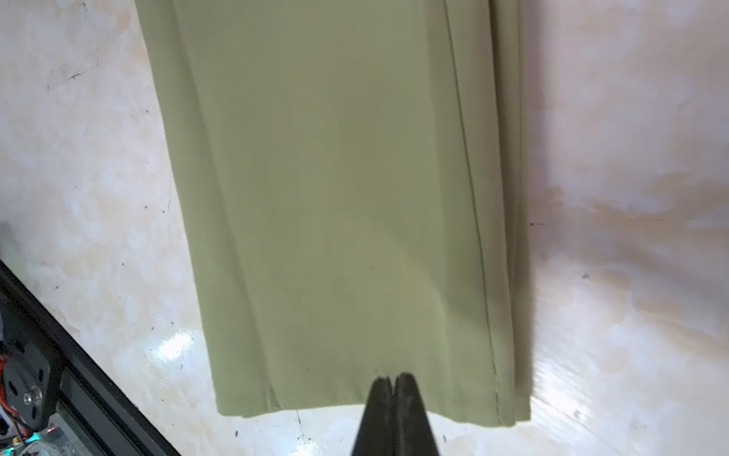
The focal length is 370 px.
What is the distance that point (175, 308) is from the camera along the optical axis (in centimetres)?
26.6

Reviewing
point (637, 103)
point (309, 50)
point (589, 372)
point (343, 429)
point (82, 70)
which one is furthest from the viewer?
point (82, 70)

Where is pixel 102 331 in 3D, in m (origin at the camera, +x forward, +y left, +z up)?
(0.314, 0.198, -0.072)

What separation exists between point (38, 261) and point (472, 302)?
0.377 meters

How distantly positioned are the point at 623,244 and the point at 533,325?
0.047 metres

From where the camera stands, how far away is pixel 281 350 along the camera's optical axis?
0.714 feet

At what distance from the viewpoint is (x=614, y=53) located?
0.417ft

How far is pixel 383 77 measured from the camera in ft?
0.507

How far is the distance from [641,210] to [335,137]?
12.7cm

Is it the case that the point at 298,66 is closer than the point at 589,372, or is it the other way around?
the point at 589,372

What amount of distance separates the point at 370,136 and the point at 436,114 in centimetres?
3.1

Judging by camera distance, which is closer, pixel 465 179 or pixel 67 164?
pixel 465 179

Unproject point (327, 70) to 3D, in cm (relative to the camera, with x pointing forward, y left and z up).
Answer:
(16.5, 1.6, 6.6)

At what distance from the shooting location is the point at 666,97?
12.1 cm

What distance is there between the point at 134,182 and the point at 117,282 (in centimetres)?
7.3

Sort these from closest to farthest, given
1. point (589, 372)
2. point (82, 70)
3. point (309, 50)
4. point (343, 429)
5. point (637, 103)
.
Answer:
point (637, 103) < point (589, 372) < point (309, 50) < point (343, 429) < point (82, 70)

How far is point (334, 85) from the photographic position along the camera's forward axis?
165 millimetres

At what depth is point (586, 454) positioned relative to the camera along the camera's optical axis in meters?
0.151

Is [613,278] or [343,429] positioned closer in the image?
[613,278]

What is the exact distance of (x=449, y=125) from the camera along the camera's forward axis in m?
0.148

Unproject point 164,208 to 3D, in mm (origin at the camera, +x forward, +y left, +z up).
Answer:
(261, 130, 14)

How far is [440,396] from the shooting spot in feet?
0.572

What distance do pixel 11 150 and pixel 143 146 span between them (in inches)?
7.36
